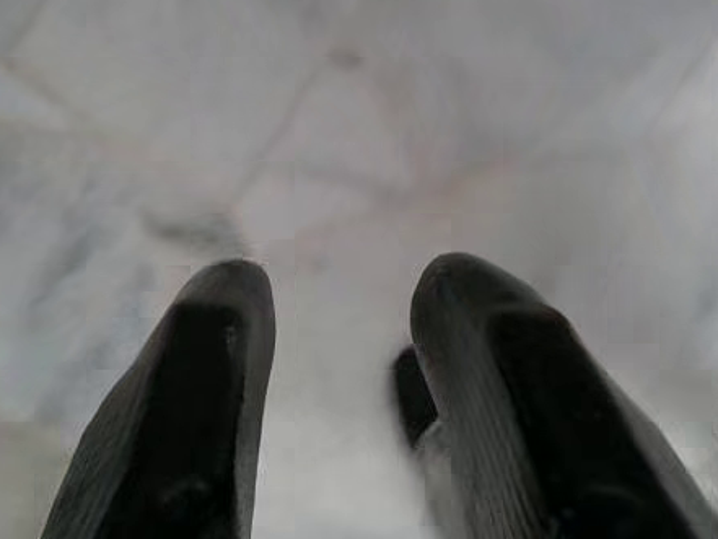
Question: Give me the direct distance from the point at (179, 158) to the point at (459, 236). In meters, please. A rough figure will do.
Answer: approx 0.30 m

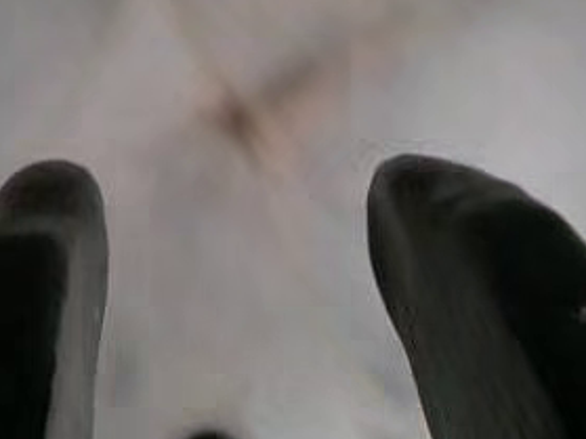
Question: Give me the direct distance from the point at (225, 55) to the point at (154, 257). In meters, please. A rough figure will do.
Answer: approx 0.17 m

